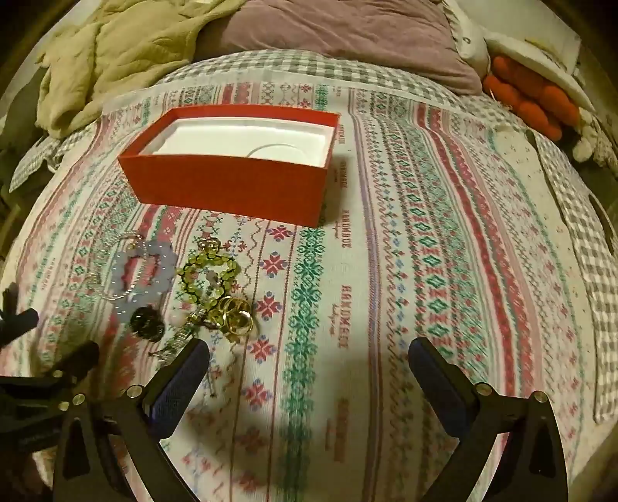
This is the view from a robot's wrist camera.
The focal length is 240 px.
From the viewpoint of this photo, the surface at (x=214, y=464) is 9 cm away.
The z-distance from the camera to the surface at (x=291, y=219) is 18 cm.
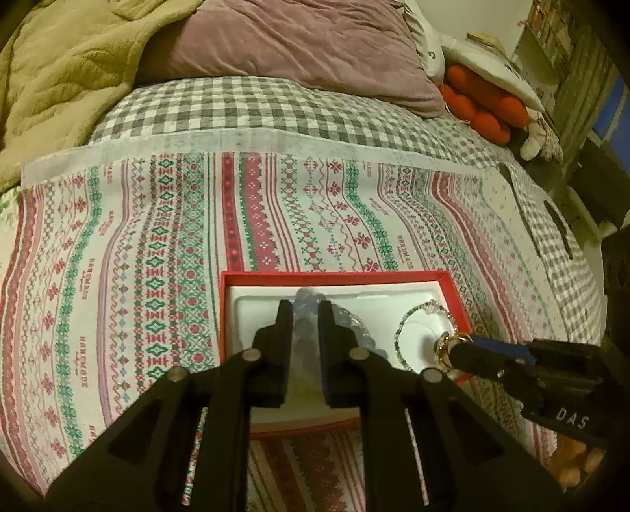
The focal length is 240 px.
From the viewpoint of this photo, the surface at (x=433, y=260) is 25 cm away.
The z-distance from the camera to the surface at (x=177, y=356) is 14 cm.
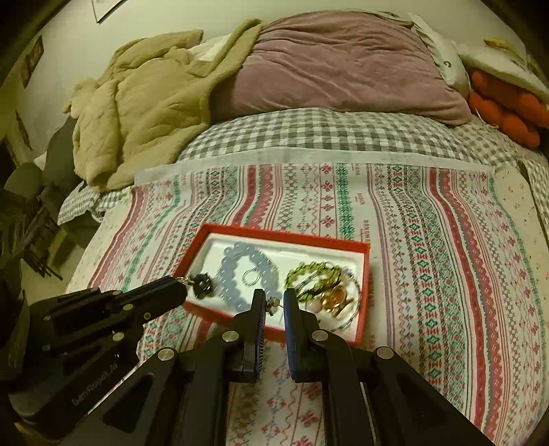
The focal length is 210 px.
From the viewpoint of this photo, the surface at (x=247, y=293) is 19 cm away.
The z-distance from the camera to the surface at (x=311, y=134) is 35 cm.
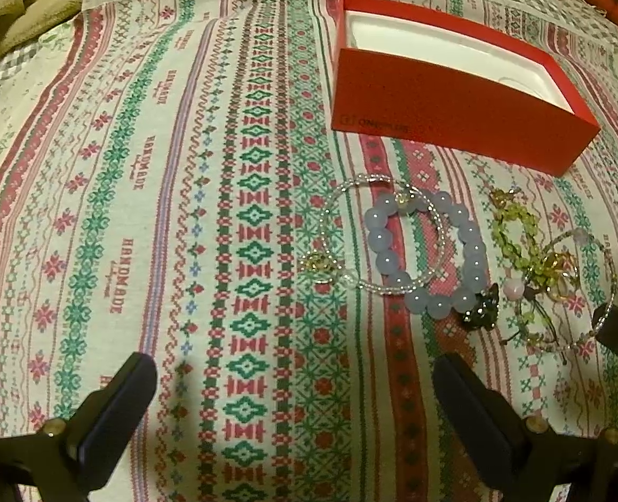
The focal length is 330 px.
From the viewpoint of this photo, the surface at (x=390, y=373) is 13 cm away.
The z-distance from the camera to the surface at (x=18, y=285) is 14 cm.
